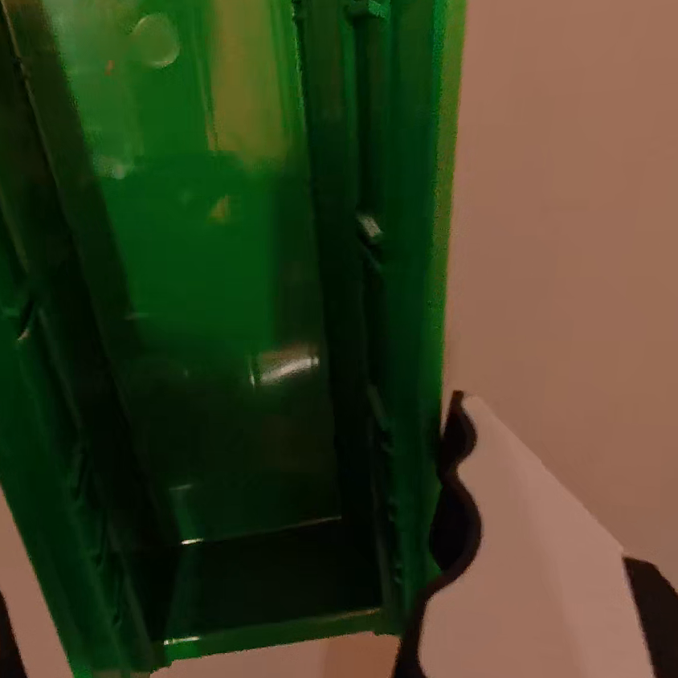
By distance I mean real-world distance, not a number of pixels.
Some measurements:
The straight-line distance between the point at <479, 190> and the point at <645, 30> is 7.2 cm.
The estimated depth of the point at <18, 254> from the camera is 14.8 cm.
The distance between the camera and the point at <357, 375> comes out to 18.9 cm.
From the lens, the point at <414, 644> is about 7.2 cm away.
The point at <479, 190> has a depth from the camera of 28.8 cm.
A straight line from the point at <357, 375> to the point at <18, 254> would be 9.6 cm long.
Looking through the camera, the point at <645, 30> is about 28.0 cm away.
